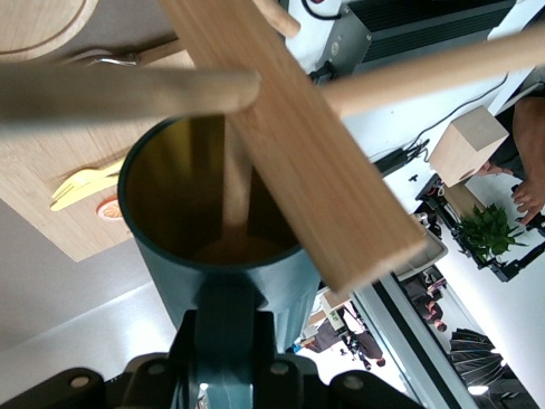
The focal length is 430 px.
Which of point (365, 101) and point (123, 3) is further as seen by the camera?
point (123, 3)

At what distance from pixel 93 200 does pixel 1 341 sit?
0.460 m

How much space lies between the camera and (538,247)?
4.809 ft

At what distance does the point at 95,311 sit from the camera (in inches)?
34.90

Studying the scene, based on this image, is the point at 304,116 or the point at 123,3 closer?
the point at 304,116

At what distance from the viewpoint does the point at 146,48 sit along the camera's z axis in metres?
0.383

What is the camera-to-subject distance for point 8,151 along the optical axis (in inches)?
14.97

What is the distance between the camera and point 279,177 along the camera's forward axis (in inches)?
3.92

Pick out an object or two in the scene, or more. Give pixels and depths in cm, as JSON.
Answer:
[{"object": "cup", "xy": [158, 250], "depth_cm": 13.0}, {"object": "thin peg", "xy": [237, 183], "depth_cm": 13.0}]

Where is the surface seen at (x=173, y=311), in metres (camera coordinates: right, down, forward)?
(-0.037, 0.039, 0.160)

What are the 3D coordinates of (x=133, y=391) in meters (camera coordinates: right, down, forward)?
(-0.034, 0.046, 0.107)

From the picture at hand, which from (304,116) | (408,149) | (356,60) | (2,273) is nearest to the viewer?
(304,116)

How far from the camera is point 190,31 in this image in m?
0.116

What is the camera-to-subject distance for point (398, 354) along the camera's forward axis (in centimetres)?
42.0

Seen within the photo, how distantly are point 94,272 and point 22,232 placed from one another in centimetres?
21.5

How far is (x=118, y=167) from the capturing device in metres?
0.469

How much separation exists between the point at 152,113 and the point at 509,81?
1094 mm

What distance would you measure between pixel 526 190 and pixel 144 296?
131.8 cm
